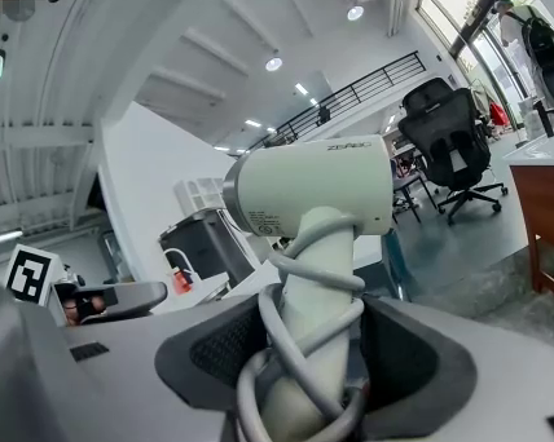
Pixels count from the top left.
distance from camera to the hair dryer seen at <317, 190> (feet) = 0.3
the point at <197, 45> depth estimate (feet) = 13.6
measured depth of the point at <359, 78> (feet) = 17.0
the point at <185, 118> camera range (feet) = 21.2
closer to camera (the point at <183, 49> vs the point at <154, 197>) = point at <154, 197>
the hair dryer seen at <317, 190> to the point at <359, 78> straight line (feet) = 24.7
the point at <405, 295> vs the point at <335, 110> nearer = point at <405, 295>
